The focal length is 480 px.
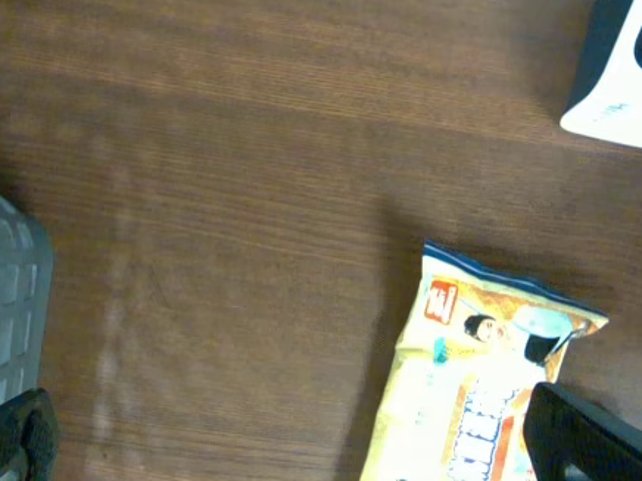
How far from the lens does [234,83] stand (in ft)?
1.146

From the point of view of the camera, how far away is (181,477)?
1.135ft

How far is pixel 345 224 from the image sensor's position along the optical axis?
1.147ft

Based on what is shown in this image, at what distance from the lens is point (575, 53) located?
0.352 metres

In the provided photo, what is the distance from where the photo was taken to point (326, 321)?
34.9 cm

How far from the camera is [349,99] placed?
35.0cm

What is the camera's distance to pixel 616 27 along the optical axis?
0.977 ft

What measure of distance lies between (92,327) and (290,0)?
283 mm

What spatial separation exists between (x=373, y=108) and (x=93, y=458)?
332 millimetres

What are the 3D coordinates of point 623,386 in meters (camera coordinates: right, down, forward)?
(0.217, 0.105, 0.352)

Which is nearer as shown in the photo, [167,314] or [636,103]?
[636,103]

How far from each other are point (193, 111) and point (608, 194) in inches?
12.08

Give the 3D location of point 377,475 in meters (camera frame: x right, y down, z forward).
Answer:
(0.038, 0.162, 0.328)

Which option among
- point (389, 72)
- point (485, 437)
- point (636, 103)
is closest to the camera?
point (636, 103)

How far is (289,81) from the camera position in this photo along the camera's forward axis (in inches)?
13.77

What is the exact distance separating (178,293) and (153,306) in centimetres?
2.1

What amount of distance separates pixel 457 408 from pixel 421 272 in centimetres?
9.5

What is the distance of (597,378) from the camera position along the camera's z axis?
1.153ft

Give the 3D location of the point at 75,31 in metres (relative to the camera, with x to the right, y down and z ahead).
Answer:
(-0.185, -0.157, 0.348)

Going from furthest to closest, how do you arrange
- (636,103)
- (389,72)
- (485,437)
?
(389,72)
(485,437)
(636,103)

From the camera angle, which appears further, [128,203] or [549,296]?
[128,203]

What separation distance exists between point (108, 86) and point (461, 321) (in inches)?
11.97

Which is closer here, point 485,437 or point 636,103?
point 636,103
